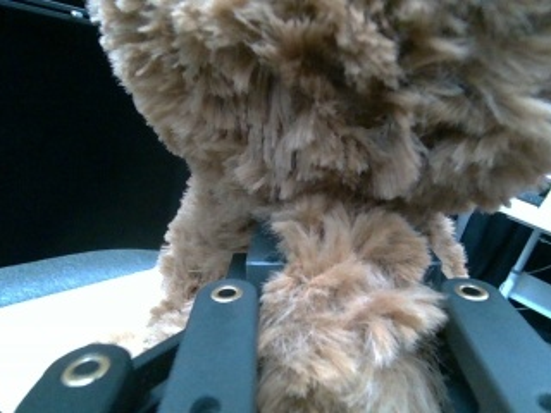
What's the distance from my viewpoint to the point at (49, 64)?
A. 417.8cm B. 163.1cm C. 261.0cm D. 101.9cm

D

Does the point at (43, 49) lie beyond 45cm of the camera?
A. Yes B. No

A

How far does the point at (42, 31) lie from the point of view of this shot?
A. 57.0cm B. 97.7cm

B

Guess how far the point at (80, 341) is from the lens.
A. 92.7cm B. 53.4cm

B

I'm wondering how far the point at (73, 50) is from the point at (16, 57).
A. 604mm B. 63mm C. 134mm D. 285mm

C

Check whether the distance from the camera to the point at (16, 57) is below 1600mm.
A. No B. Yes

B

